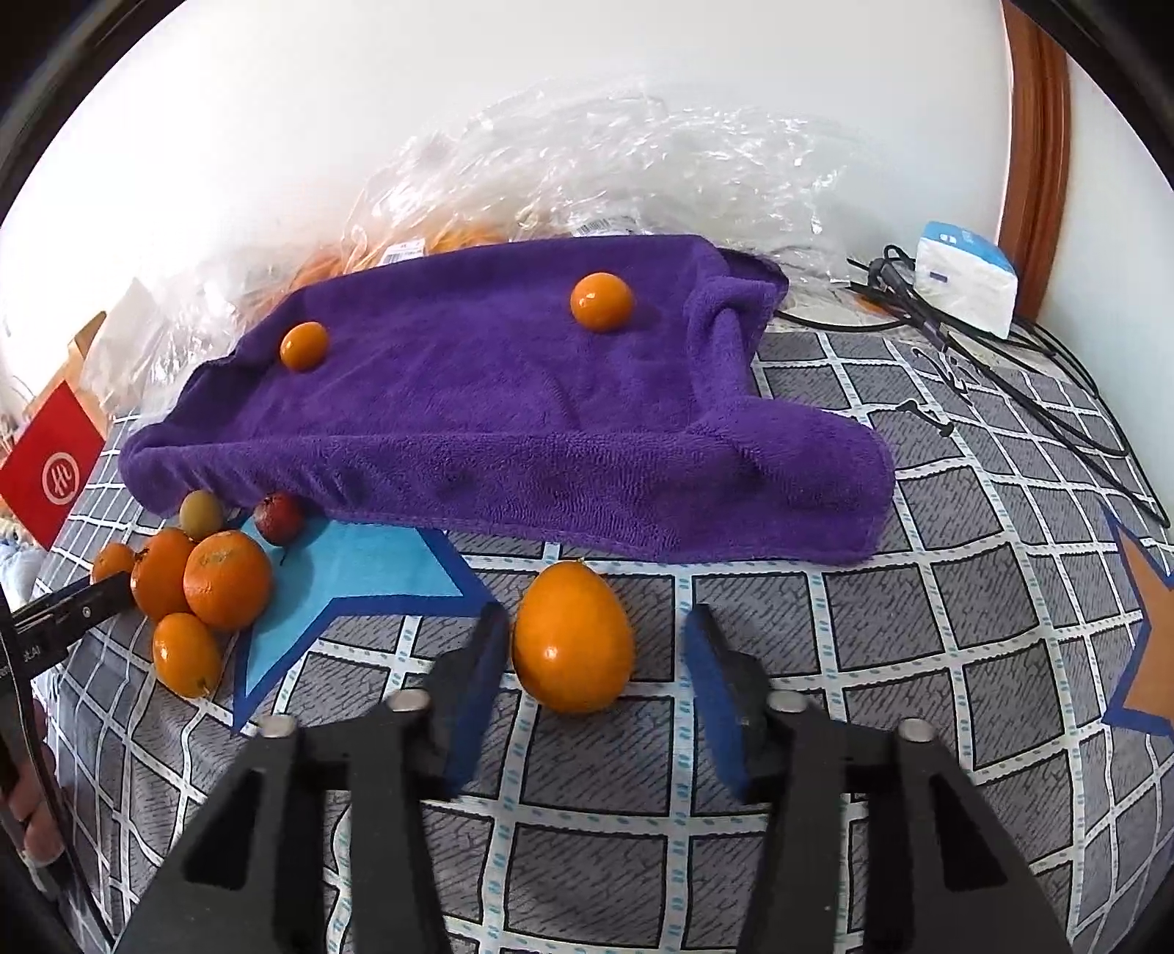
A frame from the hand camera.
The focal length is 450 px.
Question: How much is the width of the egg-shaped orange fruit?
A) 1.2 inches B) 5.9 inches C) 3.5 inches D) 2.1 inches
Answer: A

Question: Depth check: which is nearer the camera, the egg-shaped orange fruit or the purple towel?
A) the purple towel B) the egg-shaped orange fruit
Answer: B

